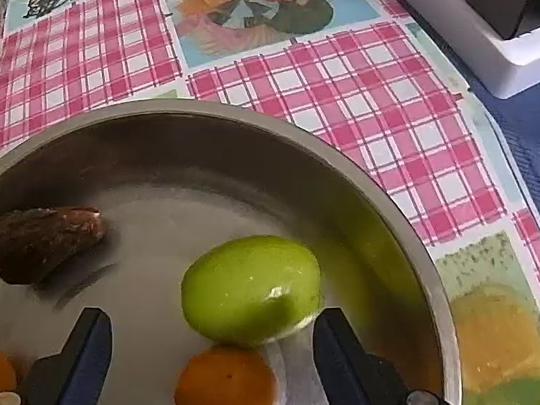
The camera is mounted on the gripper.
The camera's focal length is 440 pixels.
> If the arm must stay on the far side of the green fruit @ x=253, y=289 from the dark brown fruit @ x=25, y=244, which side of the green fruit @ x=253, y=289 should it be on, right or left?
right
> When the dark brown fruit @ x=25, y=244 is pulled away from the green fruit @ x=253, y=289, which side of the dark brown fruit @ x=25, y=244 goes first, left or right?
left
